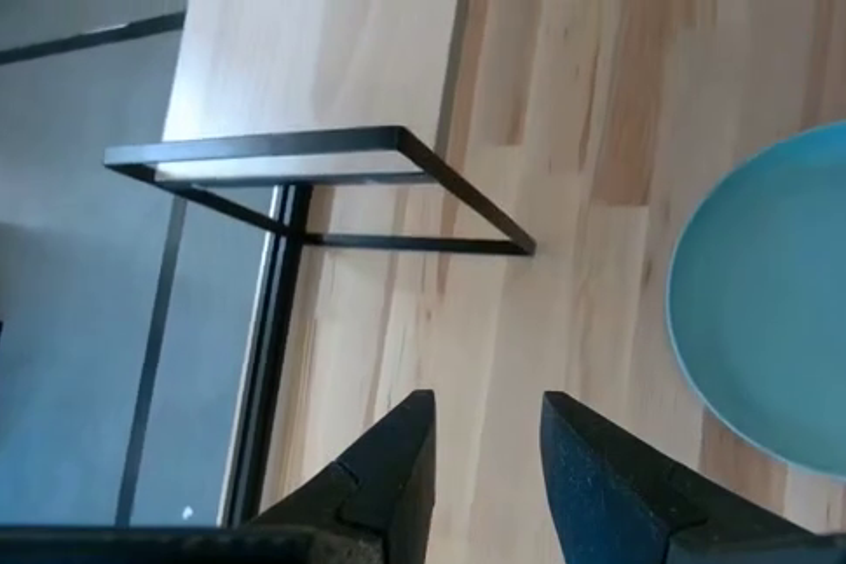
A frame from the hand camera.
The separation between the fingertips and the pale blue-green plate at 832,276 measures 28.4 cm.
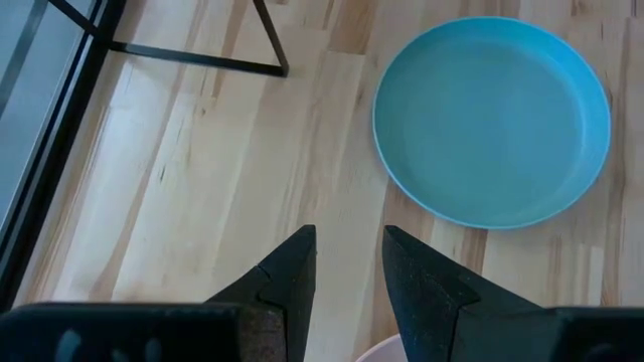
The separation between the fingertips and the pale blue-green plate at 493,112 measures 24.2 cm.
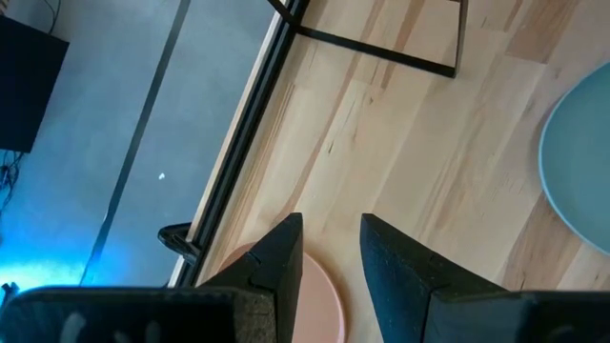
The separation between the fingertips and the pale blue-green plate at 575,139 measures 28.8 cm.
